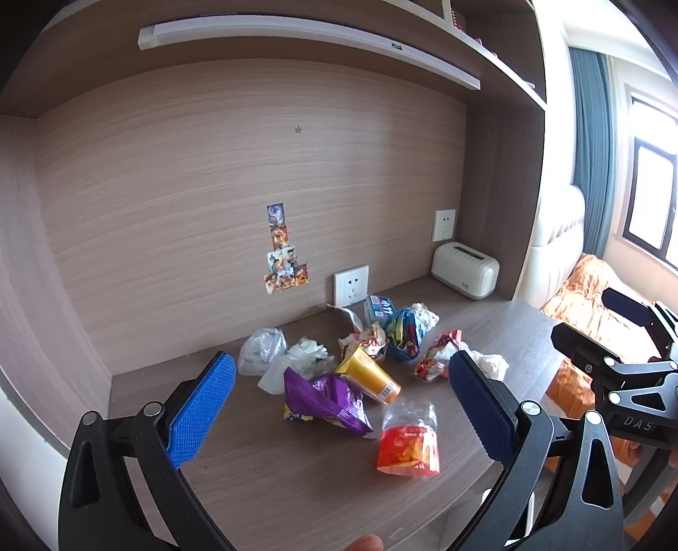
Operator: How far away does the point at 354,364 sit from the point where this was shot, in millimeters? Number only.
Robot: 344
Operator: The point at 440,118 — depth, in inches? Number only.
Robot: 19.7
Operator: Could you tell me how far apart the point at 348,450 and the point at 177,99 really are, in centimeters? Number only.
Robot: 54.2
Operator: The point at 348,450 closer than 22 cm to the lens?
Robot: No
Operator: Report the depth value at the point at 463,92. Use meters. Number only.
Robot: 0.415
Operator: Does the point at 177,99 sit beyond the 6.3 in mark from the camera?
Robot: Yes
